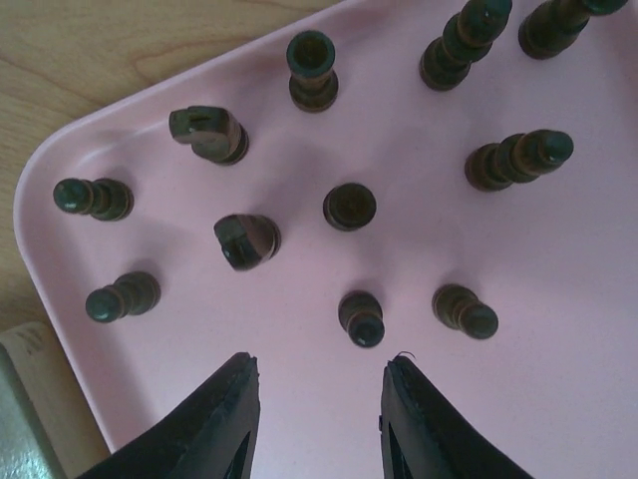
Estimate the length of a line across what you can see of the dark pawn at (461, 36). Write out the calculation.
Real size ≈ 1.4 cm
Endpoints: (446, 24), (484, 55)
Apparent size = √((484 − 446)² + (55 − 24)²) = 49 px
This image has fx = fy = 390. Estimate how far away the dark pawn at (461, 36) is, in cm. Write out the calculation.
Distance from the camera = focal length × real size / apparent size = 390 × 1.4 / 49 = 11.1 cm
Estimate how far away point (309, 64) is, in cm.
11.1
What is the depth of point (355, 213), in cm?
11.1
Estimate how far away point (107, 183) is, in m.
0.132
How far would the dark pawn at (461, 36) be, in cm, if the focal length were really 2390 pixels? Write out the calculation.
Distance from the camera = focal length × real size / apparent size = 2390 × 1.4 / 49 = 68.3 cm
